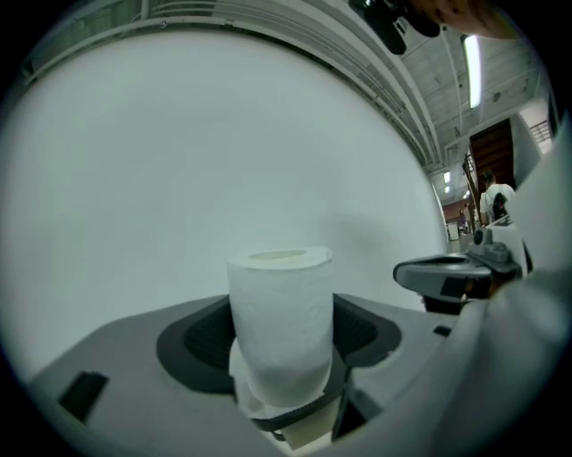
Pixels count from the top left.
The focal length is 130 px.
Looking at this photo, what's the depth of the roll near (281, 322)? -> 58 mm
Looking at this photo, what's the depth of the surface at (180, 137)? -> 155 mm
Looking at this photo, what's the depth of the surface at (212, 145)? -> 176 mm
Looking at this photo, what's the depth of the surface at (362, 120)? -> 538 mm
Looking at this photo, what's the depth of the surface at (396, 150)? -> 705 mm
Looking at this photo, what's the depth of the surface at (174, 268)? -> 129 mm
